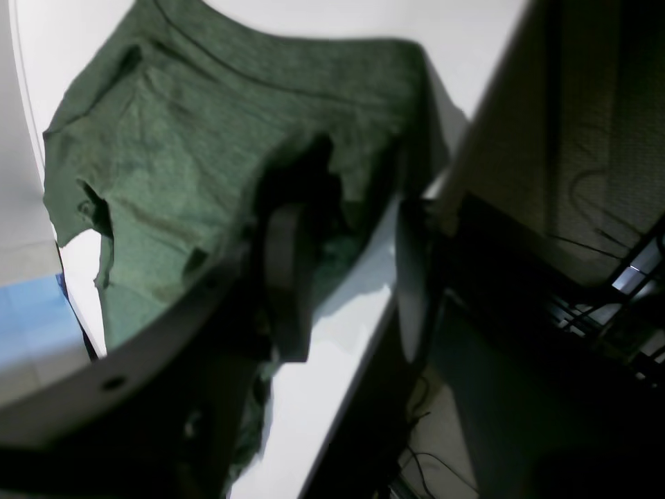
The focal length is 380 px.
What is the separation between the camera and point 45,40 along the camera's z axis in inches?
17.41

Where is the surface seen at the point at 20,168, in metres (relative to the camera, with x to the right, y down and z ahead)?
(-0.540, -0.140, 0.709)

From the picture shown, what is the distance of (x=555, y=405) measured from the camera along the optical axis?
5.1 cm

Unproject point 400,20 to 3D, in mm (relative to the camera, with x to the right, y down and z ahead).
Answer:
(19, -64, 104)

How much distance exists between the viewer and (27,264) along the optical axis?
2.622ft

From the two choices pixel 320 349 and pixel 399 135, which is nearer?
pixel 399 135

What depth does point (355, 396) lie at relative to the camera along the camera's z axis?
168 millimetres

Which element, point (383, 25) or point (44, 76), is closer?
point (383, 25)

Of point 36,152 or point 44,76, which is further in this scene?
point 36,152

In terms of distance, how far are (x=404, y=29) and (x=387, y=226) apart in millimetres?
55

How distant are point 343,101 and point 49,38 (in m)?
0.465

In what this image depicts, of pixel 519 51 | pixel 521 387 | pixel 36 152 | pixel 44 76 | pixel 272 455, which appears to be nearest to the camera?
pixel 521 387

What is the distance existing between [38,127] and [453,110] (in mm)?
710

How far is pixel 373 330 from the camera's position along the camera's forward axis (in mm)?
141

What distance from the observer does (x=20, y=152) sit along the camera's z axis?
69.5cm

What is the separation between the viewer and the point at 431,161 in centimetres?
10.1

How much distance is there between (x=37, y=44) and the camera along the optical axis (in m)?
0.476

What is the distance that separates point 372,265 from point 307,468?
0.145 m

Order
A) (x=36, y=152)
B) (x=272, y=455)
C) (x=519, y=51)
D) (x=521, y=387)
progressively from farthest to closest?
(x=36, y=152) → (x=272, y=455) → (x=519, y=51) → (x=521, y=387)

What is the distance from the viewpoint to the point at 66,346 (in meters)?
0.898

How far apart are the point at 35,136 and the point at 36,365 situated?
0.512m

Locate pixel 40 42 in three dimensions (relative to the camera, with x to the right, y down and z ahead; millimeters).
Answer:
(-331, -236, 462)
